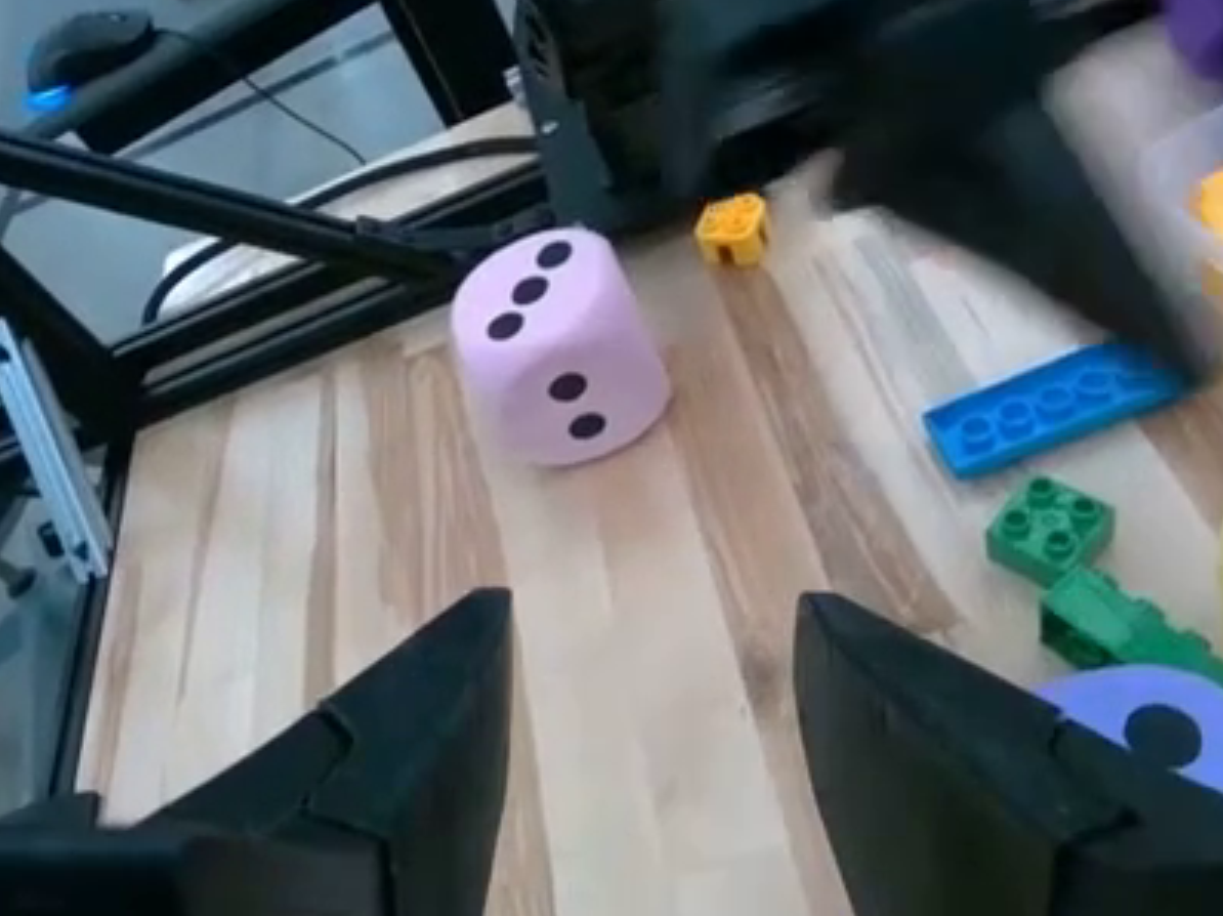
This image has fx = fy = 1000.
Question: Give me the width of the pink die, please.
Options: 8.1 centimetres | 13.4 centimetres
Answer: 8.1 centimetres

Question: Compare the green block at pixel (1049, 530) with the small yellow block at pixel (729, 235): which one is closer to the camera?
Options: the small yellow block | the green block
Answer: the green block

